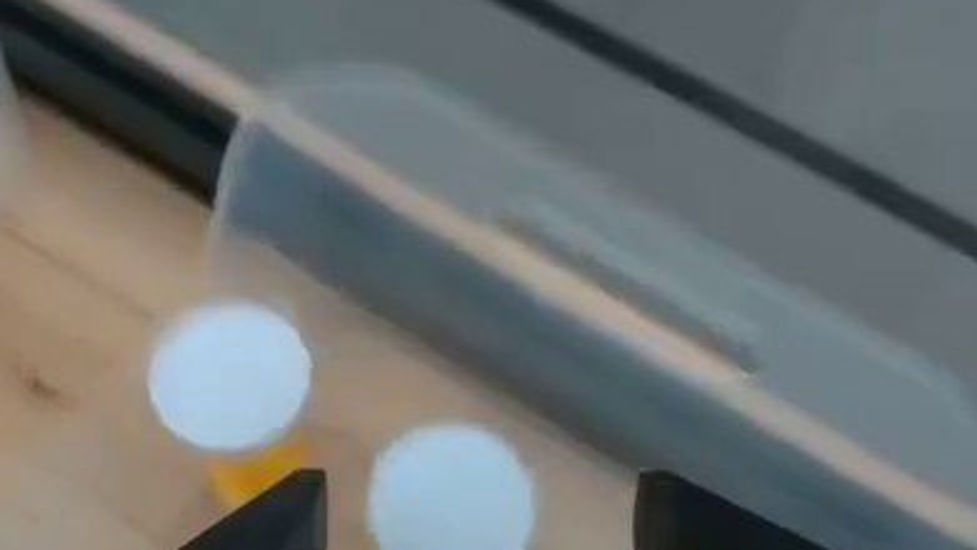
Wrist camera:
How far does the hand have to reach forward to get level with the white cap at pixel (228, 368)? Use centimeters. About 2.5 cm
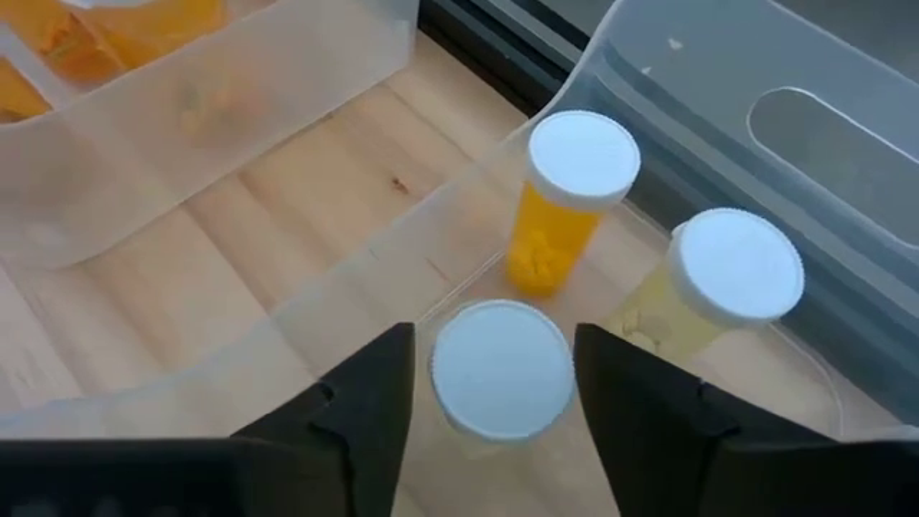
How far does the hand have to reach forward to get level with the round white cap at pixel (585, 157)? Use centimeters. About 1.0 cm
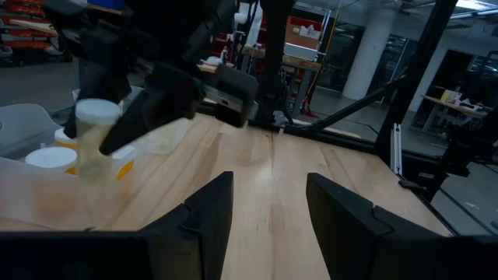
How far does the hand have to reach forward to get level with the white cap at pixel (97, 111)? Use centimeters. About 7.5 cm
